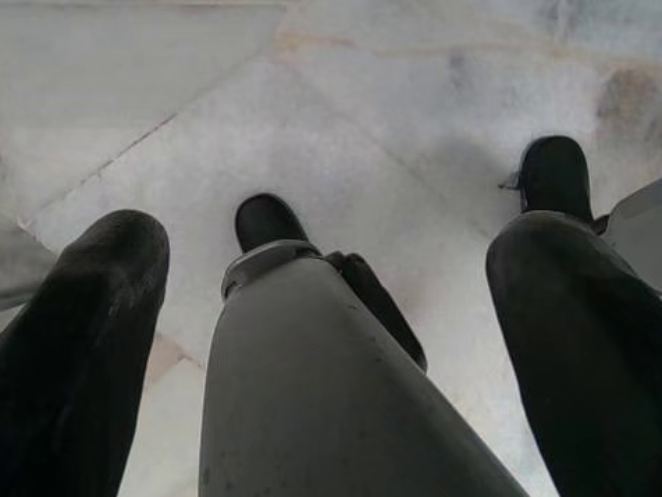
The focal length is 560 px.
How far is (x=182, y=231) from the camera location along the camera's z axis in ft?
1.923

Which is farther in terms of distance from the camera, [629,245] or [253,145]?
[253,145]

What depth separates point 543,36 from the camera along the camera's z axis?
1.924 feet

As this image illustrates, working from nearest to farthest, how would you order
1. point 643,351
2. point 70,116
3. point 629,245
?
point 643,351 → point 629,245 → point 70,116

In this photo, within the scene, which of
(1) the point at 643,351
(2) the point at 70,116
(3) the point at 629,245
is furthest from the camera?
(2) the point at 70,116

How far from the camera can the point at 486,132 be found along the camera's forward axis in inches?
23.57

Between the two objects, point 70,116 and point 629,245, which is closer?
point 629,245

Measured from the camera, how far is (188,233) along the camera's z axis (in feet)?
1.926

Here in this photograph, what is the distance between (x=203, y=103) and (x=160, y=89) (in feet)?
0.151

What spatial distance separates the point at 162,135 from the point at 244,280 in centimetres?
31.3

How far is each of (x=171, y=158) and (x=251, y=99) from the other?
102mm

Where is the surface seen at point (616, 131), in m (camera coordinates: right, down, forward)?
(0.301, -0.124, 0.610)

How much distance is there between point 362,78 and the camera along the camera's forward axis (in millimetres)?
577

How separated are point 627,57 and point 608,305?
62.4cm

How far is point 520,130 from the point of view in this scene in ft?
1.973

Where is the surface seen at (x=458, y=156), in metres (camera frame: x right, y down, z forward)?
(0.134, -0.097, 0.600)

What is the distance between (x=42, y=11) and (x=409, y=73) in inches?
14.90

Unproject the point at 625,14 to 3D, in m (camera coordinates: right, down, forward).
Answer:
(0.303, -0.241, 0.589)

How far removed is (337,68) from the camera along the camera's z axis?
573 millimetres

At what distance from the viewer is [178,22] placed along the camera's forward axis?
549mm

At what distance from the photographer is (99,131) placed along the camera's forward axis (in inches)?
22.03

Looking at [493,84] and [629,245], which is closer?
[629,245]
